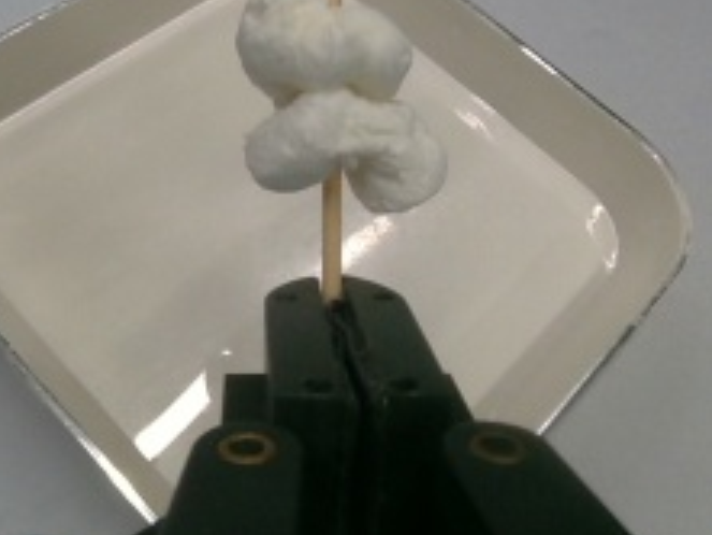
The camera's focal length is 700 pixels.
camera-nearest of the spot at (75, 223) and the spot at (542, 497): The spot at (542, 497).
which farther the spot at (436, 327) or the spot at (291, 404): The spot at (436, 327).
proximity winner the spot at (217, 227) vs the spot at (449, 468): The spot at (449, 468).
direct distance the spot at (629, 404)–the spot at (436, 327): 1.9 inches.
